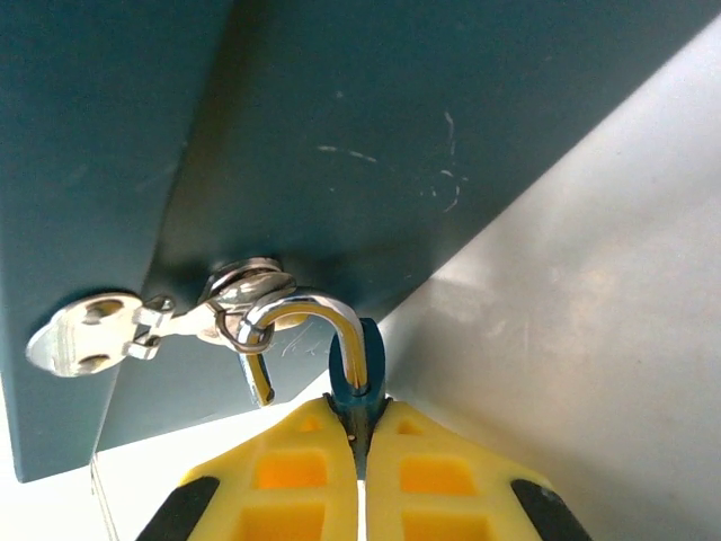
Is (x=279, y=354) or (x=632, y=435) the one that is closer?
(x=632, y=435)

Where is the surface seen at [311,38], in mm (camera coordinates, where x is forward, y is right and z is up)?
(43, -5, 22)

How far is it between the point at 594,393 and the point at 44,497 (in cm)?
80.1

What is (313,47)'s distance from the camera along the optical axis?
1.71 inches

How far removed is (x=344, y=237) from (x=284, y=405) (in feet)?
0.322

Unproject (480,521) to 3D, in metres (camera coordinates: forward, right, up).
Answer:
(0.059, 0.016, -0.033)

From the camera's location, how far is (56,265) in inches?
2.14

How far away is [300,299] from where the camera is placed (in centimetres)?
7.1

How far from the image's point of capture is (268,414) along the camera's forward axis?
164mm

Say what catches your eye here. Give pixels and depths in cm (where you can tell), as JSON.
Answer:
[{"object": "ring", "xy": [267, 337]}, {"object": "key", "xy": [85, 339], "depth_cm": 6.3}, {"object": "padlock", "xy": [358, 365], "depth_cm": 8.1}, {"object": "tin", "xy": [339, 135], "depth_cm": 5.4}]

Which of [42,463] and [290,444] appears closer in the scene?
[290,444]

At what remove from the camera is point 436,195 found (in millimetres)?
72

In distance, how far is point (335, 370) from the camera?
89 millimetres

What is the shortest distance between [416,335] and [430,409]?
1.7cm

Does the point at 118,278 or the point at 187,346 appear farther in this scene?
the point at 187,346

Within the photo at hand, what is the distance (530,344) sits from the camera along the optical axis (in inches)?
3.13

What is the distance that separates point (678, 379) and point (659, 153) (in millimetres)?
32

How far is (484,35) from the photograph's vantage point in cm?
4.9
